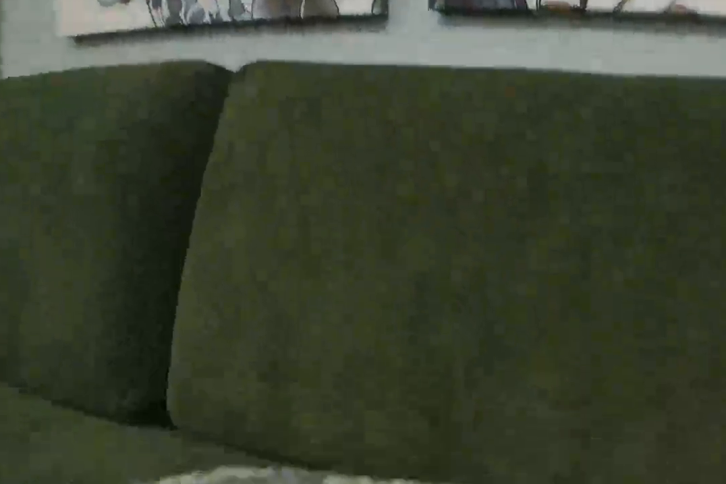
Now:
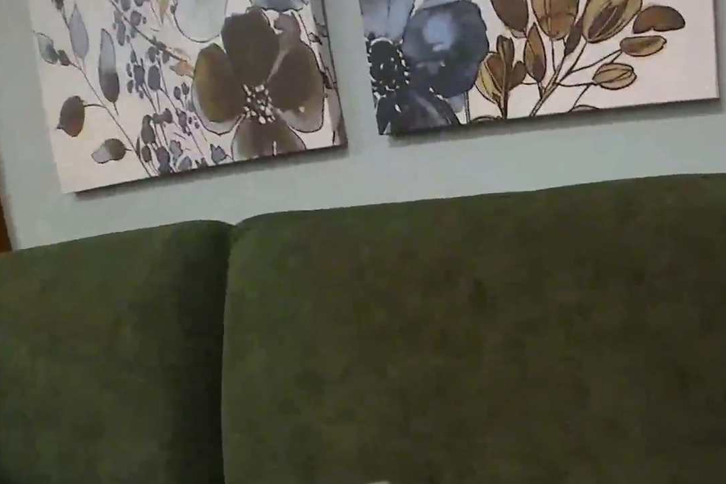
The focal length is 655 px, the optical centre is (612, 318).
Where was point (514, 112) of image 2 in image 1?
[595, 3]
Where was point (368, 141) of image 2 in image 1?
[413, 14]
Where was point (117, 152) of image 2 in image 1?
out of view
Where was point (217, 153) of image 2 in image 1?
[235, 7]
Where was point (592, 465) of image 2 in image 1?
[659, 424]
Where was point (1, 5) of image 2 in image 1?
out of view
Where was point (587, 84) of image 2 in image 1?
out of view
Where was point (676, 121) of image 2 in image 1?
out of view
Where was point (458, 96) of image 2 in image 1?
out of view
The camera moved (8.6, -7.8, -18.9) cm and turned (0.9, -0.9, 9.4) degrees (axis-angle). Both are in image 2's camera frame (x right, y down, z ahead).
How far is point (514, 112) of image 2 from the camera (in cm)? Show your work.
Match in image 1: (595, 3)
Lens distortion: too large to triangulate
Depth by eye ≈ 111.2 cm
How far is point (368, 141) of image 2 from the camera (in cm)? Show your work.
Match in image 1: (413, 14)
Lens distortion: too large to triangulate
Depth by eye ≈ 121.0 cm
